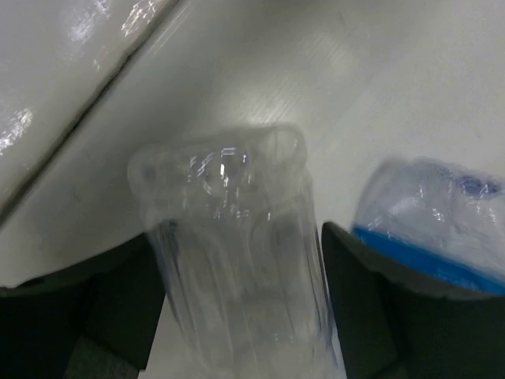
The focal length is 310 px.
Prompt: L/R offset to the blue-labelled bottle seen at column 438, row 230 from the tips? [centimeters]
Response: 9.0 cm to the right.

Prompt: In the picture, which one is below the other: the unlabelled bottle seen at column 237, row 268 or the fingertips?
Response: The unlabelled bottle seen at column 237, row 268.

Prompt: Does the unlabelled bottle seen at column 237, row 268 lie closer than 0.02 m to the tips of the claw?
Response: No.

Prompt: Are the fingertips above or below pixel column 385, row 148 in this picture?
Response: Below.

